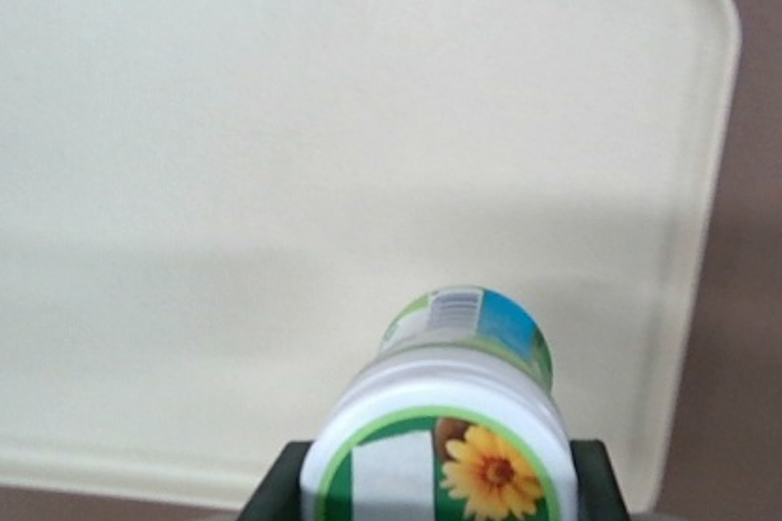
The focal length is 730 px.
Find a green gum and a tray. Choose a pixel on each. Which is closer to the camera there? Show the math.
Green gum: at (439, 497), depth: about 13.0 cm
Tray: at (165, 180), depth: about 31.7 cm
Depths: 13.0 < 31.7
Closer to the camera: green gum
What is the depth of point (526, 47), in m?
0.306
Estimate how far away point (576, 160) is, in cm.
31.6
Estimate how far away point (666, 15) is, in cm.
30.3
